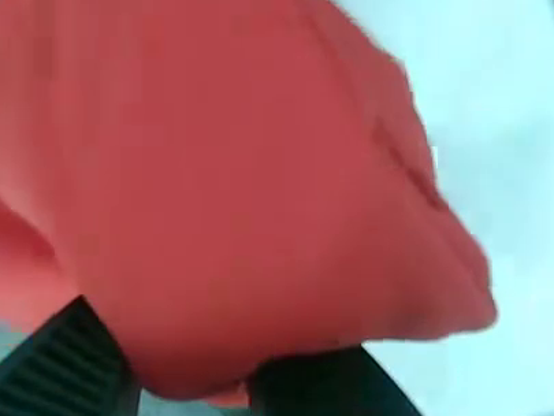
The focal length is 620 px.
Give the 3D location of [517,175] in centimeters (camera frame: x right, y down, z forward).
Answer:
(8.0, -1.1, 21.0)

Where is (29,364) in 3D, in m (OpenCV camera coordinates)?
(-0.037, 0.024, 0.093)

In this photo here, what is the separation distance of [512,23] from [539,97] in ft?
0.085

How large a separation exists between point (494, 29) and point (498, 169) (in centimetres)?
4.6

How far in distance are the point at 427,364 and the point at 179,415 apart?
97 millimetres

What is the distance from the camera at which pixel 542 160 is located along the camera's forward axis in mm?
209

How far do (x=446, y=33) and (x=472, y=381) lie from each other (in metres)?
0.120

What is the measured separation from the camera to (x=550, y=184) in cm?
21.0

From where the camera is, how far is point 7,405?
85 millimetres

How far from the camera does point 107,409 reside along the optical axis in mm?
91

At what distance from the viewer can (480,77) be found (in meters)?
0.206

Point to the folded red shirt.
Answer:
[163, 155]

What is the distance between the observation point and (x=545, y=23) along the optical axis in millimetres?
203

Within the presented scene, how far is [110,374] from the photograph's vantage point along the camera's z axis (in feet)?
0.322

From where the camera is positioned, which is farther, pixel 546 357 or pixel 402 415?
pixel 546 357

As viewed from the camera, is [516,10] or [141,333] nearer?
[141,333]

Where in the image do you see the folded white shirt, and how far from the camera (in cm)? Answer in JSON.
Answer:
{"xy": [504, 196], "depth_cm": 21.0}

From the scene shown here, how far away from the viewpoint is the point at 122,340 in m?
0.111
